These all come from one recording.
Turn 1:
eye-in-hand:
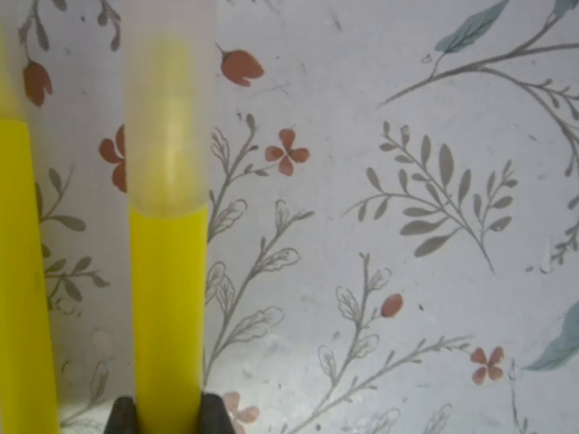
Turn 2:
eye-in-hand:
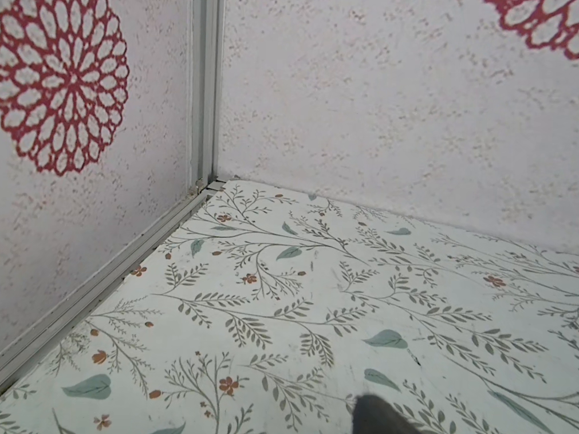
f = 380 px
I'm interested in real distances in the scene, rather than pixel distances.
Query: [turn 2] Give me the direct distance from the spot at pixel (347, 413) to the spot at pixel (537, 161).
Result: 14.0 inches
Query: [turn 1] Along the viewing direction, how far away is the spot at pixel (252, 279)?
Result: 4.6 inches
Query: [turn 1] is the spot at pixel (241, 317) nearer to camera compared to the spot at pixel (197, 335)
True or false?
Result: false
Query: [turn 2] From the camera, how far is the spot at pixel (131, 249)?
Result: 17.8 inches
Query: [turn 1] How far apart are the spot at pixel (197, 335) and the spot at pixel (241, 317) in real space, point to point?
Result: 1.7 inches
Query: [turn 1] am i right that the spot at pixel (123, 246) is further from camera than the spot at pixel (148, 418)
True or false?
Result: true
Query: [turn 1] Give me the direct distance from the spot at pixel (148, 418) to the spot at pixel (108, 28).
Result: 3.6 inches
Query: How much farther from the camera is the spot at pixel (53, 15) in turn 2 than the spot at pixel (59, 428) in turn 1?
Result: 7.1 inches
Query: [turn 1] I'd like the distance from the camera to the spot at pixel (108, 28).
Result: 3.7 inches
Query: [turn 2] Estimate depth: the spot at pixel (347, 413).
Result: 10.8 inches
